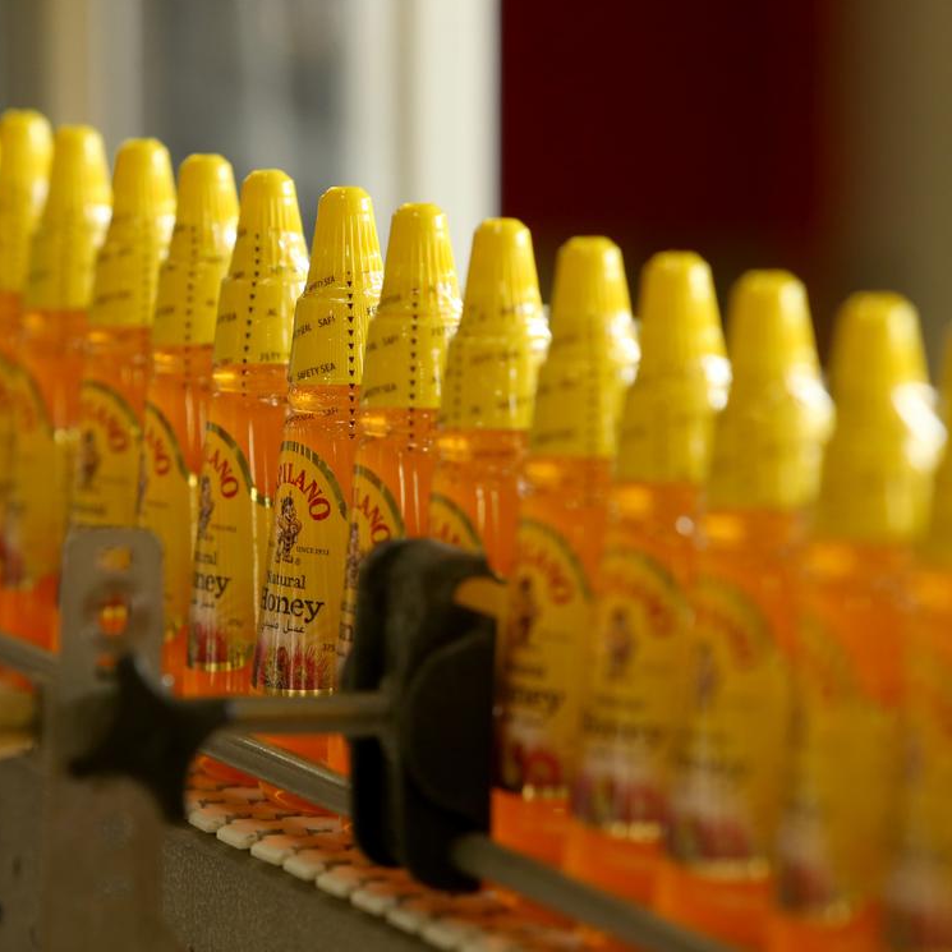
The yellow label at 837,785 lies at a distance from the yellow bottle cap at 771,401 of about 4 in.
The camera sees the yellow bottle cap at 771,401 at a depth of 32 in.
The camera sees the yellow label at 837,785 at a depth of 30 in.
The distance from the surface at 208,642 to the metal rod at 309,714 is 6 in.
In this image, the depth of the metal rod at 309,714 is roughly 34 in.
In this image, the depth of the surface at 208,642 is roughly 40 in.
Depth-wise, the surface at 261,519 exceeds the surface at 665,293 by 6 in.
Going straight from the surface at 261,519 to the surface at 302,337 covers 3 in.
